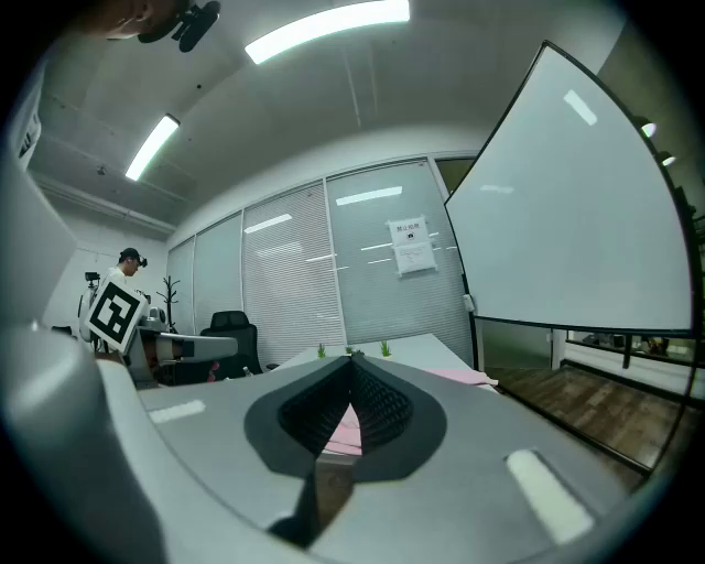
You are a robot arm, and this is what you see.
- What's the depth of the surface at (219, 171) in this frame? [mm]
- It's roughly 1989 mm from the lens.
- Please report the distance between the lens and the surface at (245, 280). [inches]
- Depth: 65.1 in.
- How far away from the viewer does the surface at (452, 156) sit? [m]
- About 1.358 m from the camera.
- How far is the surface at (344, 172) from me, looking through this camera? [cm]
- Roughly 154.3 cm from the viewpoint.
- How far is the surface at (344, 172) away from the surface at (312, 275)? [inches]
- My estimate is 43.1 in.
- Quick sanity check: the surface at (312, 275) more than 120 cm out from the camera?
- yes
